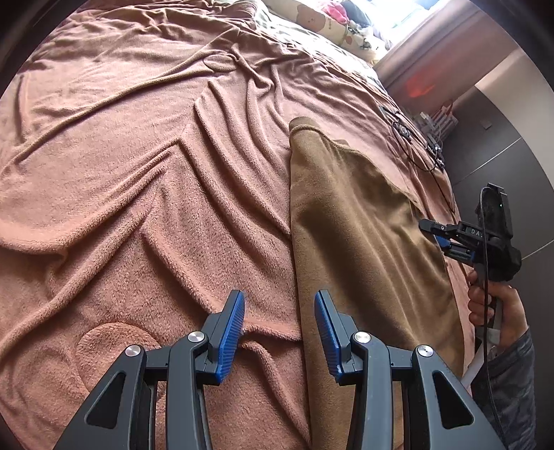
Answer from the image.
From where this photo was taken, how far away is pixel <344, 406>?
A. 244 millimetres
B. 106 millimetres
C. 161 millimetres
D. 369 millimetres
B
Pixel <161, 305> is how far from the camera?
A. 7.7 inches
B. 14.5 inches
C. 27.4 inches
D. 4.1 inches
D
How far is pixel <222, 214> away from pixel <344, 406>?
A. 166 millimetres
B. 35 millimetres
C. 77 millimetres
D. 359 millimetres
A
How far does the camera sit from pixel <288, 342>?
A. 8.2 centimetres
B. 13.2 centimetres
B
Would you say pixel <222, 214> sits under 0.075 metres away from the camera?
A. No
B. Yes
A
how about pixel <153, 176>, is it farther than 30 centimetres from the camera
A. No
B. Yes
A
